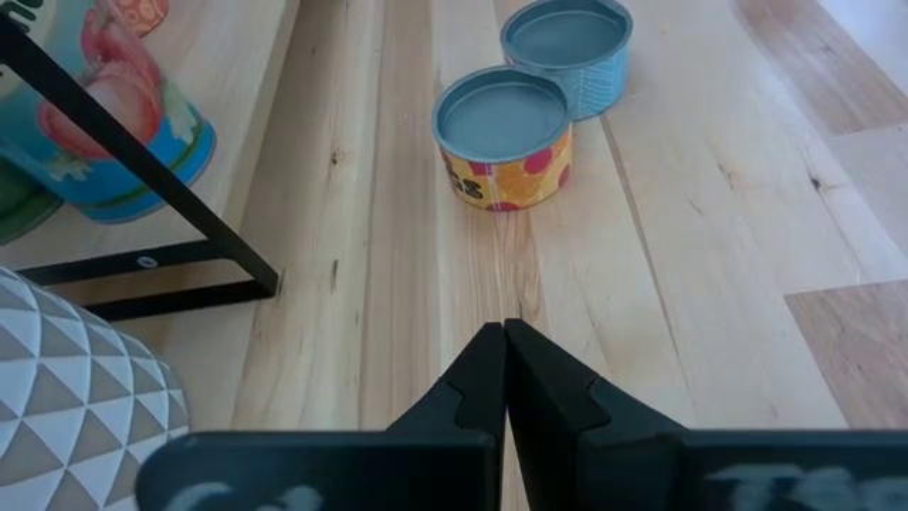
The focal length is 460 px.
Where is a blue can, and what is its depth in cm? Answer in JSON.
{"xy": [565, 36], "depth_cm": 23.9}
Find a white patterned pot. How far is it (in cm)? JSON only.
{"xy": [92, 403], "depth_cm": 14.2}
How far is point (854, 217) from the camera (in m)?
0.183
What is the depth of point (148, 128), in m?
0.176
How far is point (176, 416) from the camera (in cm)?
17.9
